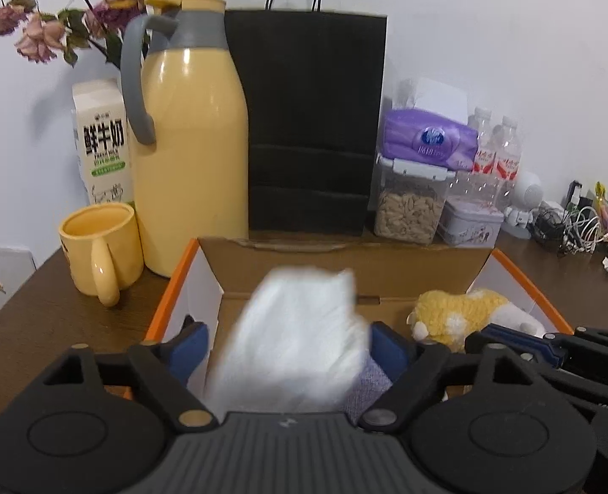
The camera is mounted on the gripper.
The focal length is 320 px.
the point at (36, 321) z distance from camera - 24.4 centimeters.
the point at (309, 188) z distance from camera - 44.9 centimeters.
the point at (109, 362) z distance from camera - 7.7 centimeters.
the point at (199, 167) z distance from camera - 29.3 centimeters.
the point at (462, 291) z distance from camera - 34.3 centimeters.
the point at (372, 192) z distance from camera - 48.2 centimeters.
